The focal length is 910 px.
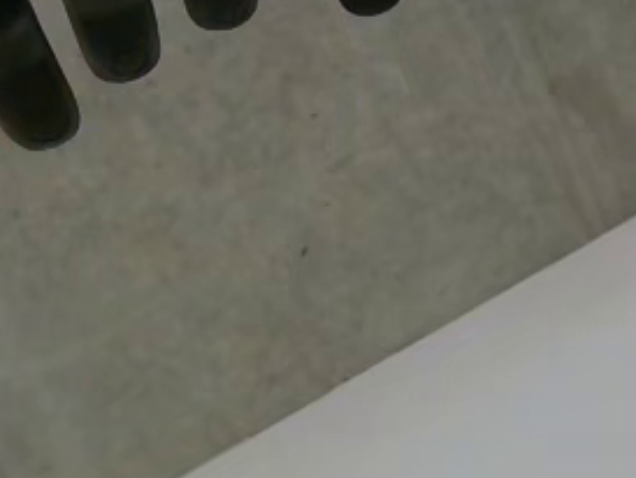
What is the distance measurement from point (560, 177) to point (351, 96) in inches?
6.69

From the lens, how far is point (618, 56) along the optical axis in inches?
27.28

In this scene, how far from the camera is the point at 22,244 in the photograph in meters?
0.654

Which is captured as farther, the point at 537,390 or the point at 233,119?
the point at 233,119

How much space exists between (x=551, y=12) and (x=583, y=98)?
0.067 m

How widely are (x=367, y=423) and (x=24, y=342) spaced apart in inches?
10.01

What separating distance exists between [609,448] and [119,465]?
1.288 ft

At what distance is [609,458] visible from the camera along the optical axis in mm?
396

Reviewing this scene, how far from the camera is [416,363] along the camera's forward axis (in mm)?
640

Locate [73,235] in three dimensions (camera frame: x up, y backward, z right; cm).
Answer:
(0.1, -65.8, -16.9)

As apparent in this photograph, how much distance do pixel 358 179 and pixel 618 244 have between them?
0.647ft

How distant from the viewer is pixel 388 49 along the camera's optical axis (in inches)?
26.54

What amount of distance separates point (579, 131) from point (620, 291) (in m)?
0.163

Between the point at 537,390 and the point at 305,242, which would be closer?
the point at 537,390

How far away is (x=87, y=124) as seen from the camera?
2.143 feet

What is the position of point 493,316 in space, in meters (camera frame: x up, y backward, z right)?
(-0.056, -0.653, 0.127)

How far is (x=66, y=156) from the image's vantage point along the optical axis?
654 millimetres

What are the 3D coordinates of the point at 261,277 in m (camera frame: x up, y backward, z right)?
(-0.029, -0.673, -0.040)

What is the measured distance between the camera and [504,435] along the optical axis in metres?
0.473

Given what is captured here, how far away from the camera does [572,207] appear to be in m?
0.696
